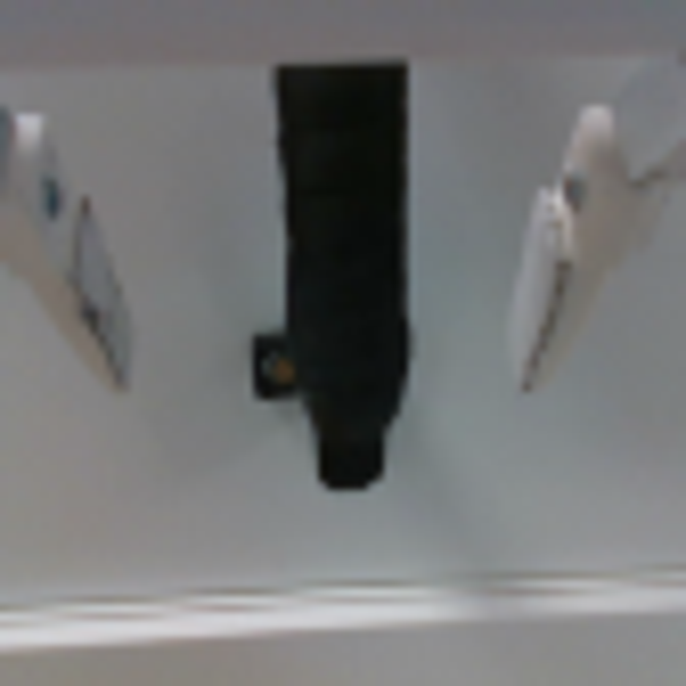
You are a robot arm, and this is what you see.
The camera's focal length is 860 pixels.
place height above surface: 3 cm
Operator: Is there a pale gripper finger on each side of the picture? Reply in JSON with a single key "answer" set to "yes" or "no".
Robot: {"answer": "yes"}
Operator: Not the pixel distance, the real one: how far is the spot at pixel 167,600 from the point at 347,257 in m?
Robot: 0.186 m
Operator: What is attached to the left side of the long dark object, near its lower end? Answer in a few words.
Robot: a small dark square piece
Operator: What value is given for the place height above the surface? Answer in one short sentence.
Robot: The place height above the surface is 3 cm.
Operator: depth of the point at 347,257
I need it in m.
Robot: 0.189 m
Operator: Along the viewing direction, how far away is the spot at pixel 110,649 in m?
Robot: 0.312 m
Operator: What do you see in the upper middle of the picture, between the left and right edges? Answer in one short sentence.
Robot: It is a long black object that narrows to a blunt tip at the bottom.
